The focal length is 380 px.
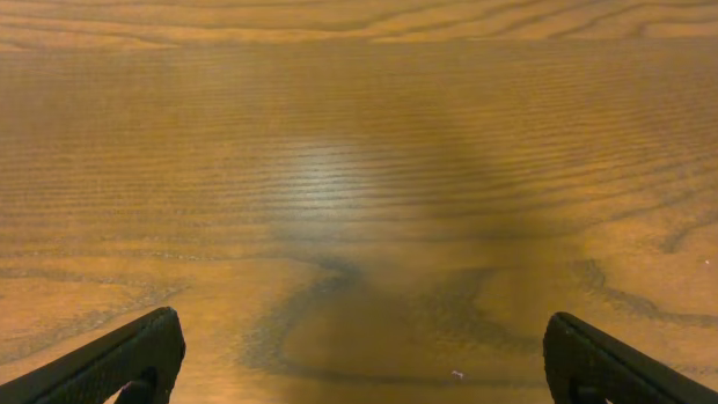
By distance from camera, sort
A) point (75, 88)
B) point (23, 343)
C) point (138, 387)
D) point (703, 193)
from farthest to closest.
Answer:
point (75, 88) → point (703, 193) → point (23, 343) → point (138, 387)

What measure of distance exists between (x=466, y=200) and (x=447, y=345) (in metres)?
0.081

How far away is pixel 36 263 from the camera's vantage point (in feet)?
0.619

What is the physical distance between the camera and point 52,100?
24.1 cm

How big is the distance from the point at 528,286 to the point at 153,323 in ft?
0.567

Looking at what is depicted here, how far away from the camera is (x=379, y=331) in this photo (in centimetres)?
18.0

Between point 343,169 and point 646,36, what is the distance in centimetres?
27.2

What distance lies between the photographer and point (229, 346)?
174mm

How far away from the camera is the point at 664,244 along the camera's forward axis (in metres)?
0.207

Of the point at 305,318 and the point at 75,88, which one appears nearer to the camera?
the point at 305,318

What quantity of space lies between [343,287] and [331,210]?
4.4cm

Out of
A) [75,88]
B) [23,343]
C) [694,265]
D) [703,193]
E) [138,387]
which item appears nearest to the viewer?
[138,387]

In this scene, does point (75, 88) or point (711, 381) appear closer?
point (711, 381)

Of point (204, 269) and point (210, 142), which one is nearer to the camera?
point (204, 269)

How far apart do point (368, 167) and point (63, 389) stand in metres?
0.179

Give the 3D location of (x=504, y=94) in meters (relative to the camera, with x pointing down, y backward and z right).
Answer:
(-0.074, -0.258, 0.100)

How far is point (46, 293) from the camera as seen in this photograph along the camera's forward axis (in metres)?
0.182

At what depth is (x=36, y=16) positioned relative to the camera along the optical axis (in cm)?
27.8

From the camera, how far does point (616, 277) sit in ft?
0.647

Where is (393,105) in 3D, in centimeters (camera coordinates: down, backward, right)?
(-6.4, -24.9, 2.3)

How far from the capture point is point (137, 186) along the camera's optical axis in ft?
0.696

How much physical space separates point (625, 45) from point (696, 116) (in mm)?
75

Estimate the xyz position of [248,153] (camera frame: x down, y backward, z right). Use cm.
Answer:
(-2.9, -22.6, -6.7)
